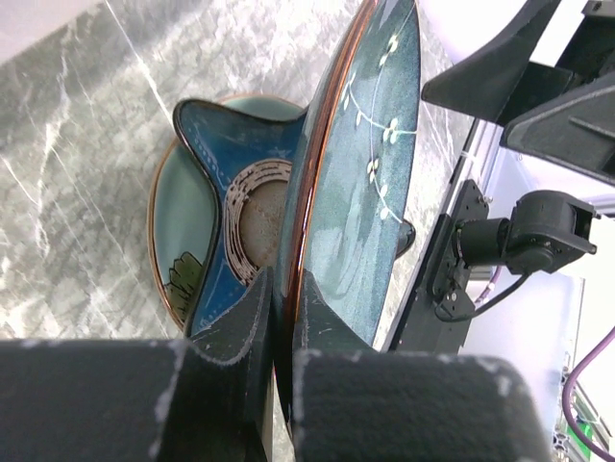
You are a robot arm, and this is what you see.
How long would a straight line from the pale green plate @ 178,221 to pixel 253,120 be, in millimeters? 79 millimetres.
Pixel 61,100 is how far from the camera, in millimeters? 235 millimetres.
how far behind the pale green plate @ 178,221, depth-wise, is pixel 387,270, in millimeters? 41 millimetres.
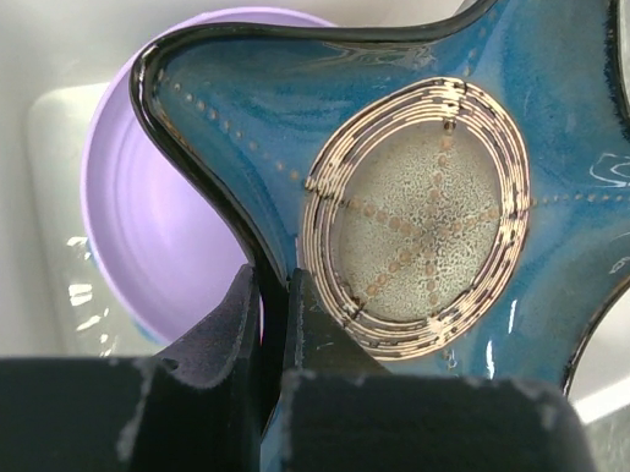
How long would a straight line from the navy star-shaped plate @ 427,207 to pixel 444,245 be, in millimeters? 18 millimetres.
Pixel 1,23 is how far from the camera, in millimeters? 216 millimetres.
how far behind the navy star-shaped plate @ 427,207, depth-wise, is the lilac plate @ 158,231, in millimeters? 71 millimetres.
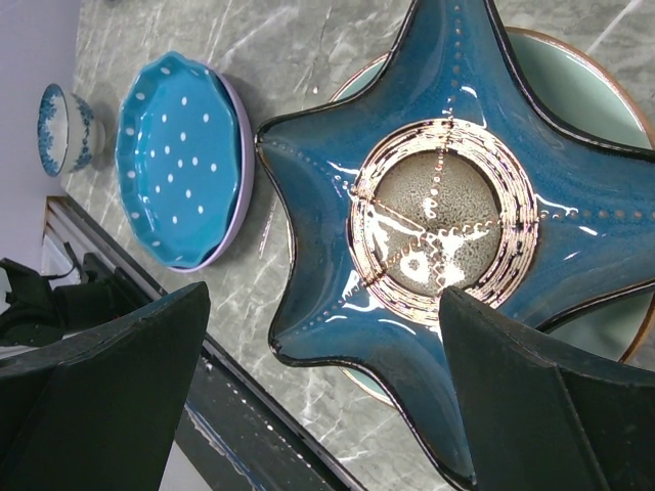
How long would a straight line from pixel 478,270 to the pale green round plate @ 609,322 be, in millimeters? 56 millimetres.
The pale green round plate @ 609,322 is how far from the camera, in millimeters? 157 millimetres.
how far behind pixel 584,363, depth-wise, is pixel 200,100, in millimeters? 285 millimetres.
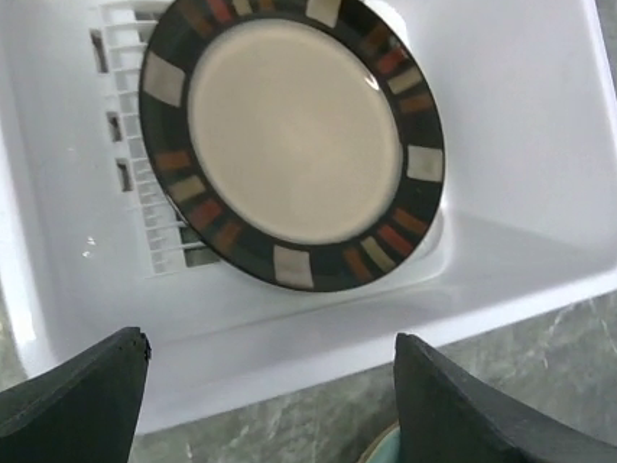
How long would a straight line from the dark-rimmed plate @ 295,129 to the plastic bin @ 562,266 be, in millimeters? 195 millimetres.
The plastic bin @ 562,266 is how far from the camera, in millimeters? 357 millimetres.
